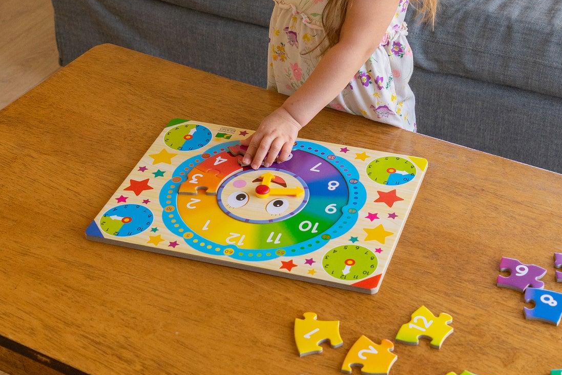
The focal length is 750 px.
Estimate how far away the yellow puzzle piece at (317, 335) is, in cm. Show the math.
Endpoints: (294, 338), (341, 338)
Actual size ~ 4.5 cm
Size in pixels = 341 - 294 = 47 px
Depth = focal length * actual size / size in pixels = 750 * 4.5 / 47 = 71.8 cm
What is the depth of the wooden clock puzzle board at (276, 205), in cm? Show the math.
Endpoints: (127, 175), (403, 229)
Actual size ~ 32.1 cm
Size in pixels = sqrt((403 - 127)**2 + (229 - 175)**2) = 281 px
Depth = focal length * actual size / size in pixels = 750 * 32.1 / 281 = 85.7 cm
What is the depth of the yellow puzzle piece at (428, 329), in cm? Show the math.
Endpoints: (402, 325), (445, 339)
Actual size ~ 4.4 cm
Size in pixels = sqrt((445 - 402)**2 + (339 - 325)**2) = 45 px
Depth = focal length * actual size / size in pixels = 750 * 4.4 / 45 = 73.3 cm
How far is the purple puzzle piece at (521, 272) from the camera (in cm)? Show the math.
Endpoints: (497, 277), (543, 287)
Actual size ~ 4.9 cm
Size in pixels = sqrt((543 - 497)**2 + (287 - 277)**2) = 47 px
Depth = focal length * actual size / size in pixels = 750 * 4.9 / 47 = 78.2 cm
